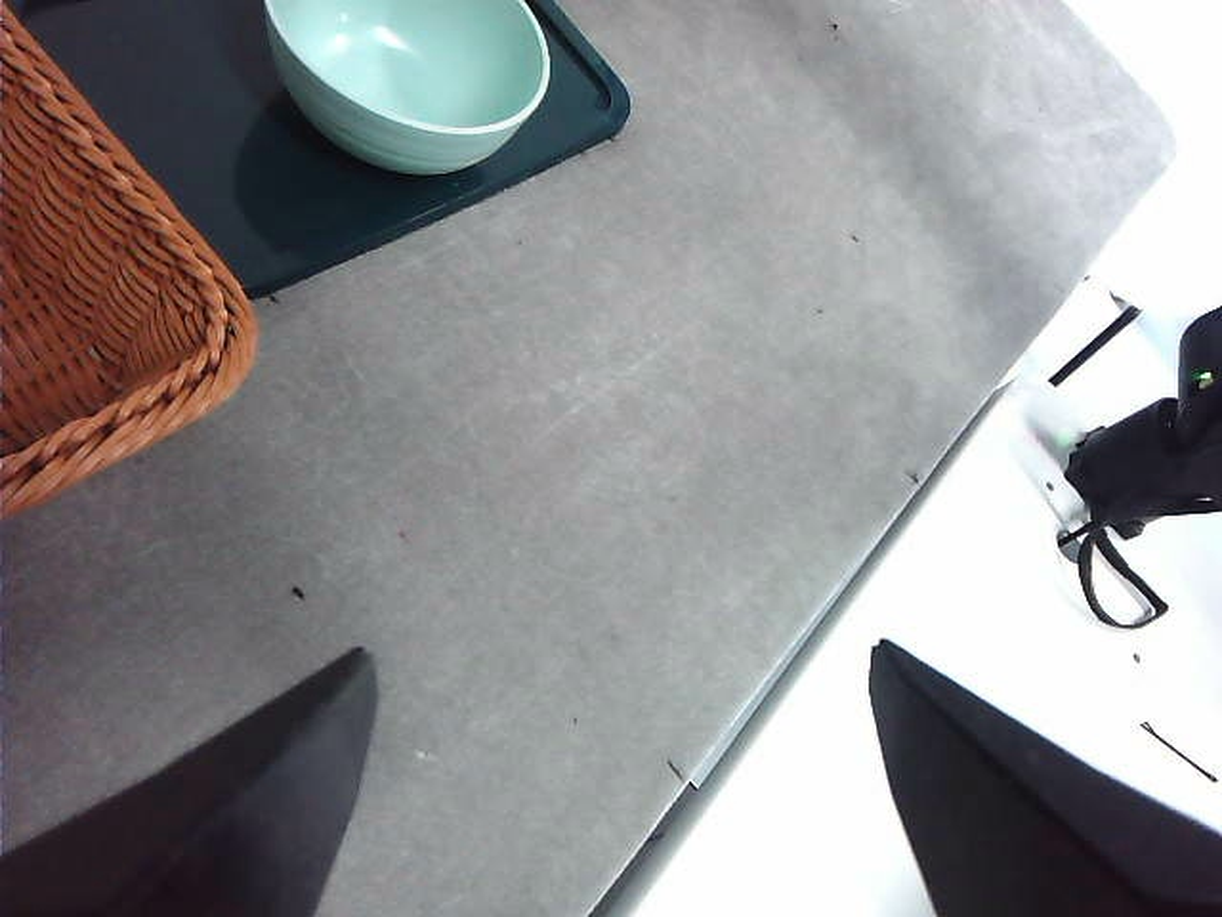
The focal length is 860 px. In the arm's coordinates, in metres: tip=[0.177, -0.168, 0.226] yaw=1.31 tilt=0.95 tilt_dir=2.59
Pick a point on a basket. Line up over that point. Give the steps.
Basket: pixel (128, 333)
Going straight down, the gripper lands at: (397, 847)
Offset right in the picture: about -0.115 m
Offset up in the picture: about 0.148 m
Picture right, in the arm's axes = (cos(yaw), sin(yaw)) = (cos(1.31), sin(1.31)) = (0.258, 0.966)
Picture up, in the arm's axes = (-sin(yaw), cos(yaw)) = (-0.966, 0.258)
Move = offset right * picture right + offset up * picture up = -0.115 * (0.258, 0.966) + 0.148 * (-0.966, 0.258) = (-0.173, -0.073) m
Target = tip + move = (0.177, -0.168) + (-0.173, -0.073) = (0.004, -0.241) m
Distance to move = sqrt((-0.173)^2 + (-0.073)^2) = 0.188 m
Already lined up (within 0.02 m)? 0.188 >= 0.02, so no
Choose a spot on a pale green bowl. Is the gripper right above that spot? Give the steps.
Pale green bowl: pixel (422, 86)
Going straight down, the gripper lands at: (397, 847)
Offset right in the picture: about -0.037 m, after correcting for the viewing angle (in raw pixels, the point is right of the landing spot)
Offset up in the picture: about 0.335 m
Picture right, in the arm's axes = (cos(yaw), sin(yaw)) = (cos(1.31), sin(1.31)) = (0.258, 0.966)
Picture up, in the arm's axes = (-sin(yaw), cos(yaw)) = (-0.966, 0.258)
Move = offset right * picture right + offset up * picture up = -0.037 * (0.258, 0.966) + 0.335 * (-0.966, 0.258) = (-0.333, 0.051) m
Target = tip + move = (0.177, -0.168) + (-0.333, 0.051) = (-0.156, -0.117) m
Distance to move = sqrt((-0.333)^2 + 0.051^2) = 0.337 m
Lined up (within 0.02 m)? 0.337 >= 0.02, so no
